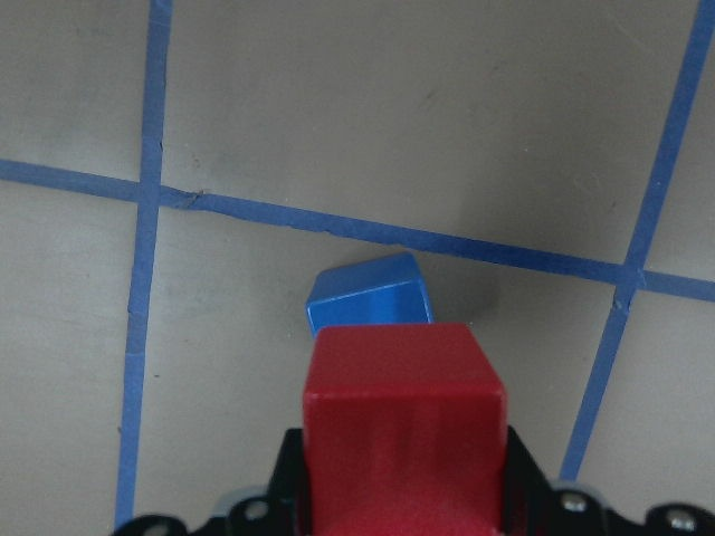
From where this photo was taken, how far away is the red block near x=402, y=419?
The red block near x=402, y=419 sits about 12.6 centimeters away.
Estimate the camera's range to the blue block near x=368, y=295.
It's roughly 20.8 centimeters from the lens.
In this picture, how far from the camera is the surface at x=365, y=51?
Close to 23.2 centimeters.
